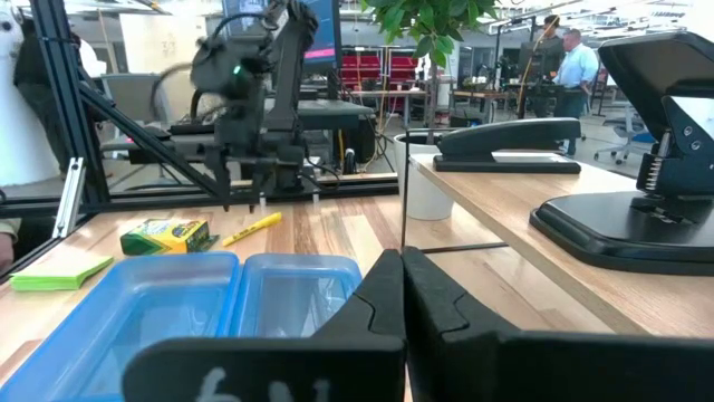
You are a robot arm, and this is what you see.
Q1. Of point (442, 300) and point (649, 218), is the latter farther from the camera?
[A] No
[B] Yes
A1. B

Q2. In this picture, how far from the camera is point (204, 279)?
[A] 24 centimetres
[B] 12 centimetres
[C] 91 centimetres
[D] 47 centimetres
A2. D

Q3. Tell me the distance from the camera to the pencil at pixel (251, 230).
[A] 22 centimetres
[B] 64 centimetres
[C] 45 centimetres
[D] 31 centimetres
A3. B

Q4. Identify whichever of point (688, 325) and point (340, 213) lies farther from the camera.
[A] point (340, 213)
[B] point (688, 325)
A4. A

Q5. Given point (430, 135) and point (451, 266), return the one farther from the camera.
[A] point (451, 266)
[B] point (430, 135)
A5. B

